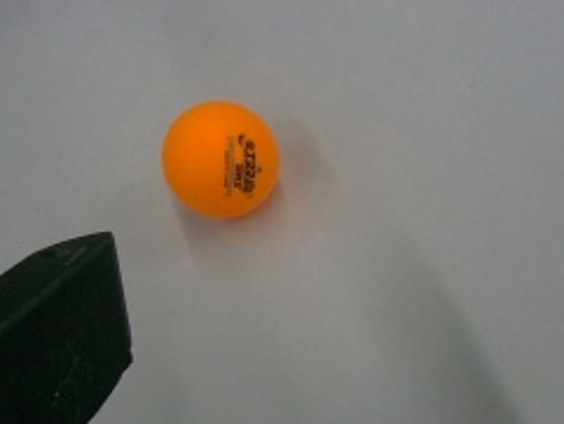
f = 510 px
1. Is the smooth orange ping-pong ball located at 218,146 small enough across to fit a 74 millimetres opening?
A: No B: Yes
B: Yes
2. Estimate how far from the lens the smooth orange ping-pong ball located at 218,146 is.
A: 160 millimetres B: 87 millimetres
A: 160 millimetres
